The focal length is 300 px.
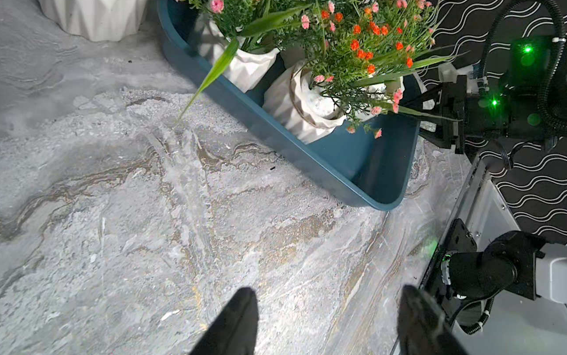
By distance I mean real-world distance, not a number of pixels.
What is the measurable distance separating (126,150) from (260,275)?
176mm

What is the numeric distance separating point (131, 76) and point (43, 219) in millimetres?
138

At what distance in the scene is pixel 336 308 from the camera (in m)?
0.38

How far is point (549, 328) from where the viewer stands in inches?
24.45

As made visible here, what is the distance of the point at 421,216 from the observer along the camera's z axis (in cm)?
49.3

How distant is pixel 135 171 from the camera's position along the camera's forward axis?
0.30 m

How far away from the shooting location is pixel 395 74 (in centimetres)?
27.3

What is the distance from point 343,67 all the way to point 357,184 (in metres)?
0.20

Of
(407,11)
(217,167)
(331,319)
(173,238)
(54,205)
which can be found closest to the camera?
(407,11)

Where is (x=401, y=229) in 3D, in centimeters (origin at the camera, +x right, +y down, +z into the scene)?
(19.1, 7.7, 46.2)

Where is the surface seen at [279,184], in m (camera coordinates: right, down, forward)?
(-0.001, 0.006, 0.374)

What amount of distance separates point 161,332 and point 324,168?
0.20 metres

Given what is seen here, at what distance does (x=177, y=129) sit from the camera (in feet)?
1.08

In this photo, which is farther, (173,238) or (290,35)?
(173,238)

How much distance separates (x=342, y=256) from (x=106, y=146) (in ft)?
0.94

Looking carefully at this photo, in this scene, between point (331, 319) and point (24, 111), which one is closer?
point (24, 111)

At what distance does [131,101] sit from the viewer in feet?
1.03

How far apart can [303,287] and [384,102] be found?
0.721ft

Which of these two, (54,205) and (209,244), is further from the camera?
(209,244)

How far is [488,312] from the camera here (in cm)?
46.6

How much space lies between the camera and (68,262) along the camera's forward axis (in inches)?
10.73

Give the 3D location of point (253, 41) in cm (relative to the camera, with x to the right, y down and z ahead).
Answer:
(-2.8, -12.6, 28.5)

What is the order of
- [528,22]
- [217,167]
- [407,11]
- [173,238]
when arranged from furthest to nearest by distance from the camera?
[528,22], [217,167], [173,238], [407,11]
